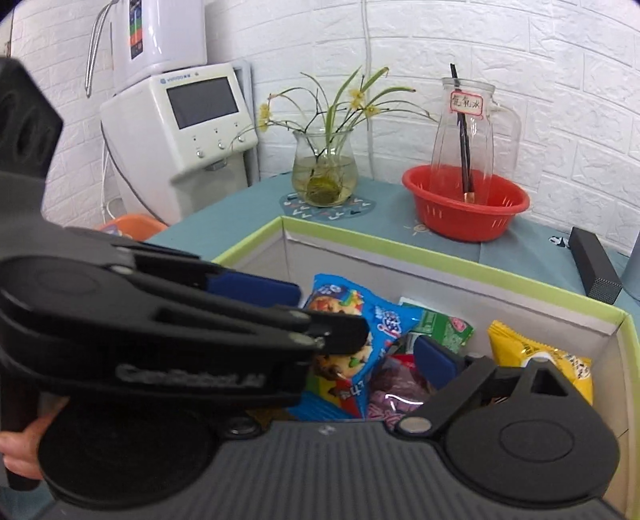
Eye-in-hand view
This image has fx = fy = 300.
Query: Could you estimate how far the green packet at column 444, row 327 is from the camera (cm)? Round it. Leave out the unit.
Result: 18
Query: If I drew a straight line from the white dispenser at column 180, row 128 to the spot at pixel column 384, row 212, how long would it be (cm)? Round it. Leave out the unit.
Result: 42
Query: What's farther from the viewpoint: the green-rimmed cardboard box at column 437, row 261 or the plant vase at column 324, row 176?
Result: plant vase
